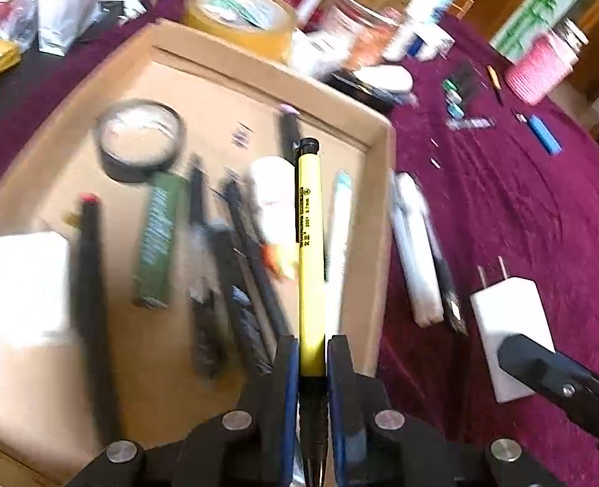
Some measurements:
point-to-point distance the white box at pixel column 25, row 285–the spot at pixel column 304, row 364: 13.9 cm
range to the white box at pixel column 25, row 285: 14.5 cm
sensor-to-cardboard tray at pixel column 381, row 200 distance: 24.1 cm
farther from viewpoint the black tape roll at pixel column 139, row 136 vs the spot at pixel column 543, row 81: the spot at pixel column 543, row 81
